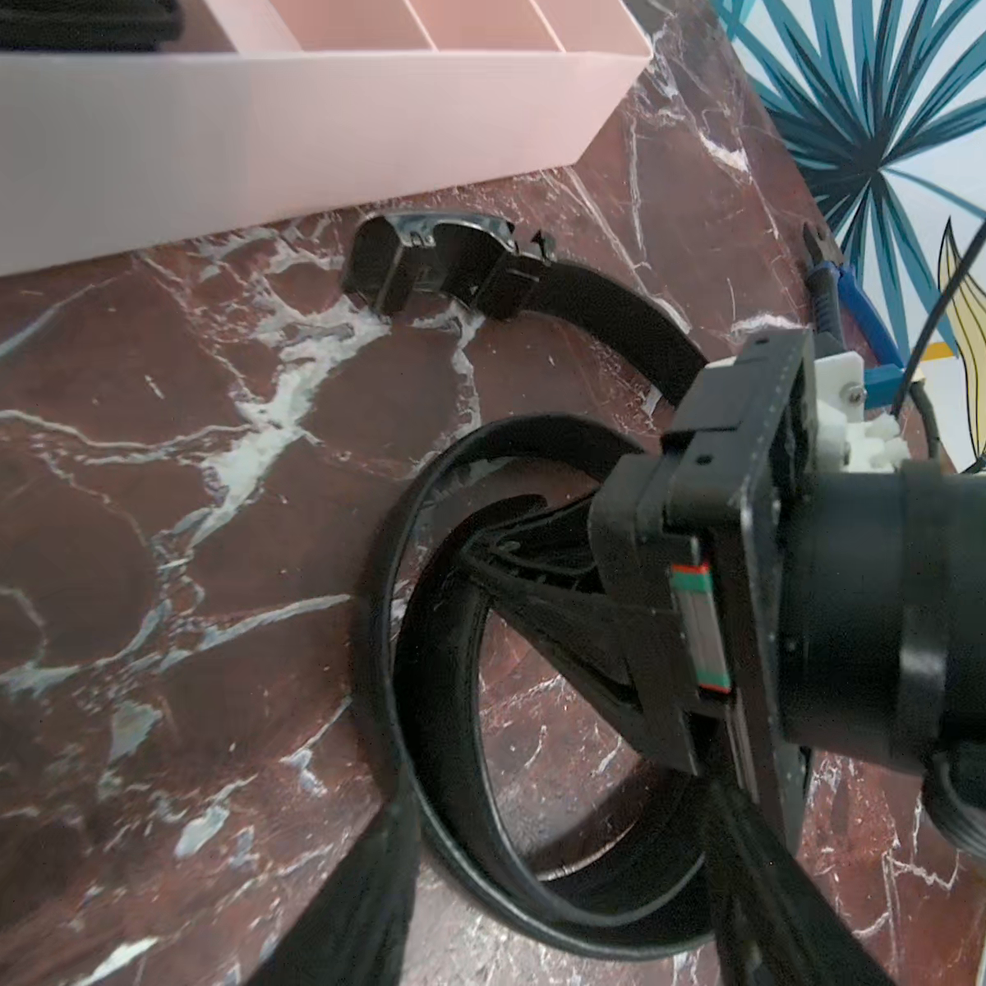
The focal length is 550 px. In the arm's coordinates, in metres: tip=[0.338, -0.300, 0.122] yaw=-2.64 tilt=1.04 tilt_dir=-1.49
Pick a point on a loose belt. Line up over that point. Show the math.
Loose belt: pixel (430, 683)
Spot straight below the gripper: (372, 786)
Error right in the image ≈ 0.008 m
Error up in the image ≈ 0.027 m
Image right, in the arm's axes = (cos(yaw), sin(yaw)) = (cos(-2.64), sin(-2.64)) = (-0.877, -0.481)
Image up, in the arm's axes = (-sin(yaw), cos(yaw)) = (0.481, -0.877)
Move = error right * image right + error up * image up = 0.008 * (-0.877, -0.481) + 0.027 * (0.481, -0.877) = (0.006, -0.028) m
Goal = tip + move = (0.338, -0.300) + (0.006, -0.028) = (0.344, -0.328) m
Distance to move = sqrt(0.006^2 + (-0.028)^2) = 0.029 m
Lined up before moving (within 0.02 m)? 0.029 >= 0.02, so no
